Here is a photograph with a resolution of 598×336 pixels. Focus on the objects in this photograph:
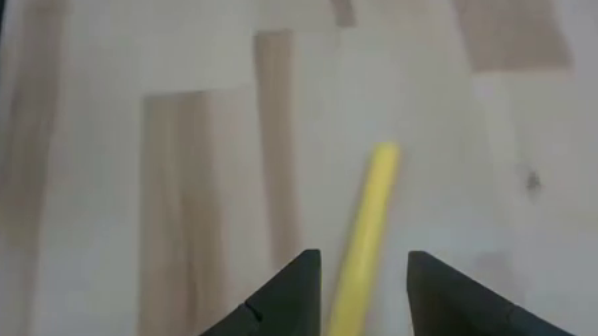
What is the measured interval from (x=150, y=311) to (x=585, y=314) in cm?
14.4

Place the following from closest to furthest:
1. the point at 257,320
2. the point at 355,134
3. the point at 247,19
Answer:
1. the point at 257,320
2. the point at 355,134
3. the point at 247,19

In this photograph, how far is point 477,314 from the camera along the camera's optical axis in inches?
2.69

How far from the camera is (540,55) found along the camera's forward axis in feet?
0.587

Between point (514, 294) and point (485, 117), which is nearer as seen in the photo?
point (514, 294)

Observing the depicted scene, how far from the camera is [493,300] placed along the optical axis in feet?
0.241

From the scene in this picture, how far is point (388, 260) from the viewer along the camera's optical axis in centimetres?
14.4

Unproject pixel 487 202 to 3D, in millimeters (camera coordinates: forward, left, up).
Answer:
(153, -68, -13)

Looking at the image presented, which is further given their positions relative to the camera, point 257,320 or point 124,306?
point 124,306

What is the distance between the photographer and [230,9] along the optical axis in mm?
186

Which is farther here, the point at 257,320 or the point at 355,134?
the point at 355,134

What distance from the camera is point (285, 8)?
7.32 inches

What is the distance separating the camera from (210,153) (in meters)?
0.159

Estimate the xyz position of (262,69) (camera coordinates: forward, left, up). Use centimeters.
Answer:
(17.4, 1.4, 3.8)

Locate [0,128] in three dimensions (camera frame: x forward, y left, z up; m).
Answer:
(0.163, 0.107, 0.014)

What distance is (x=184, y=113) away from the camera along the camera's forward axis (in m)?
0.166

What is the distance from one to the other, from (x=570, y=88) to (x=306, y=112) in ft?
0.360

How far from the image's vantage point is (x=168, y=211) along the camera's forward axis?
0.494 feet

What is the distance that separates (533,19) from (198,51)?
14.4 cm

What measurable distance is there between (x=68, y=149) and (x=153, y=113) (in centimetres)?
3.2

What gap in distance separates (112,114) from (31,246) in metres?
0.053

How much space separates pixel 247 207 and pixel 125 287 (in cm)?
4.7

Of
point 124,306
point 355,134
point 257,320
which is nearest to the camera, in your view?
point 257,320
